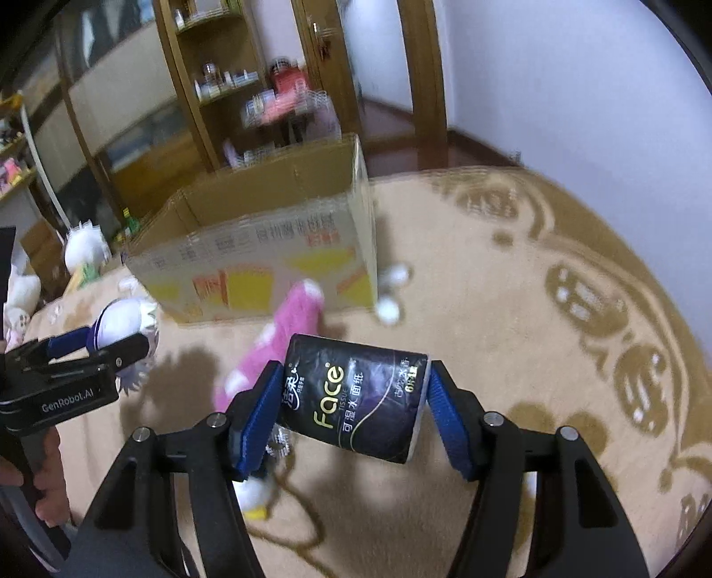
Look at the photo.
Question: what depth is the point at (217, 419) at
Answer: Approximately 0.071 m

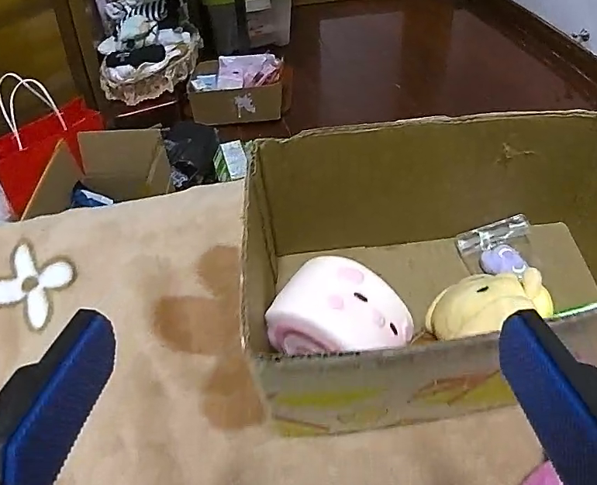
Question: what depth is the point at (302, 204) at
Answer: Approximately 0.315 m

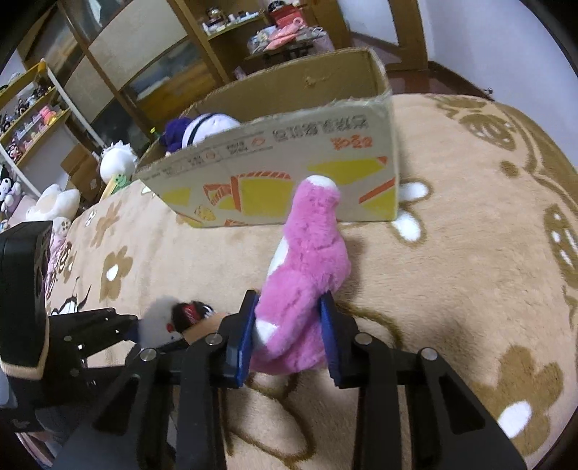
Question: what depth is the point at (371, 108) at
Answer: Approximately 0.092 m

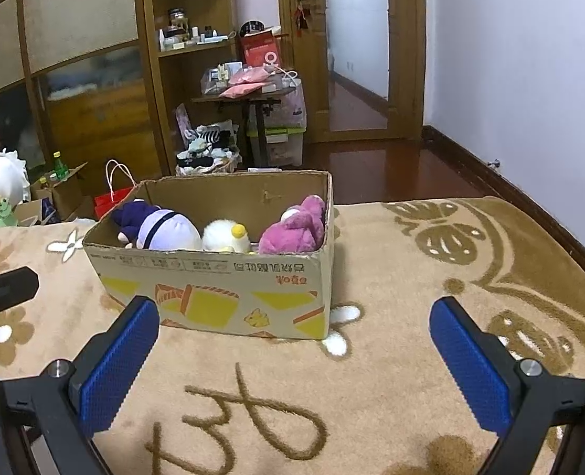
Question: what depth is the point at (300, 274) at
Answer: Approximately 0.251 m

